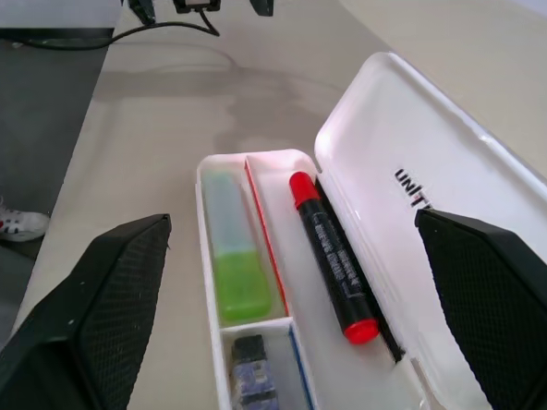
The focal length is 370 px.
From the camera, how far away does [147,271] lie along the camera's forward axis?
8.2 centimetres

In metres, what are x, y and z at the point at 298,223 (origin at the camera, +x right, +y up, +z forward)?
(0.017, -0.013, 0.247)

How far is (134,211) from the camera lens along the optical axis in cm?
25.5

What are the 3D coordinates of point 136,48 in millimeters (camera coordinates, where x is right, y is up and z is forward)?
(-176, 201, 457)

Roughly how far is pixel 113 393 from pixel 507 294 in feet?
0.240

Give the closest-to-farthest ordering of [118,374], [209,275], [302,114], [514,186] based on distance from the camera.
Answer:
[118,374]
[514,186]
[209,275]
[302,114]

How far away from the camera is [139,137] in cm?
32.1

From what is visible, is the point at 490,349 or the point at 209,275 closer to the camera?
the point at 490,349

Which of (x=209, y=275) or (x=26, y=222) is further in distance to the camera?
(x=26, y=222)

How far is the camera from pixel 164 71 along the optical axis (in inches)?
16.45

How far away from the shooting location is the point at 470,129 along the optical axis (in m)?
0.175

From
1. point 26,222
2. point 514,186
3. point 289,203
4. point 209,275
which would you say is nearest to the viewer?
point 514,186

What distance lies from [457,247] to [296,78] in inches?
14.75

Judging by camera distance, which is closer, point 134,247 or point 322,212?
point 134,247

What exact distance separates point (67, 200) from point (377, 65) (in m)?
0.235

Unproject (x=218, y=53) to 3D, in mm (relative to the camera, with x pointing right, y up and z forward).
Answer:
(-71, 196, 463)

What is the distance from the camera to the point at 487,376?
72 millimetres

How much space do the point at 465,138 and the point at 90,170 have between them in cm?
26.1

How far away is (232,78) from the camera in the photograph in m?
0.413

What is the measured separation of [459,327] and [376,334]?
0.362 feet

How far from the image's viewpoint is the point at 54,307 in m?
0.059

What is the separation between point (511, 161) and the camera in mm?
158

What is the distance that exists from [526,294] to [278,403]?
0.405ft
